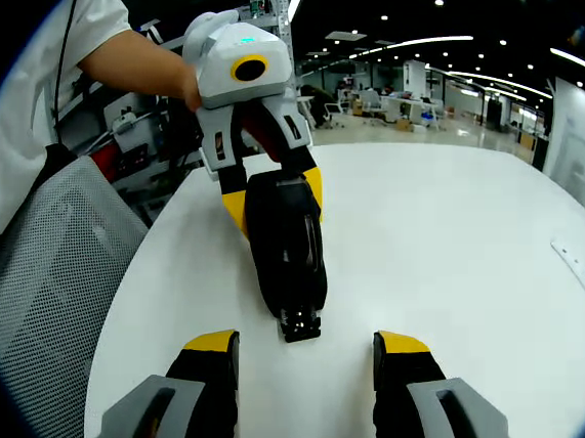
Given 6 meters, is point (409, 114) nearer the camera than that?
Yes
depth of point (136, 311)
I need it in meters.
0.161 meters
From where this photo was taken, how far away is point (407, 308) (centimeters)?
14.3 centimeters
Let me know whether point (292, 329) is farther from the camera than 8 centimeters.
Yes
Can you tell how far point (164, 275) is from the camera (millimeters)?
204 millimeters
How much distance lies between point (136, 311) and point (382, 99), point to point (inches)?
199.4 inches
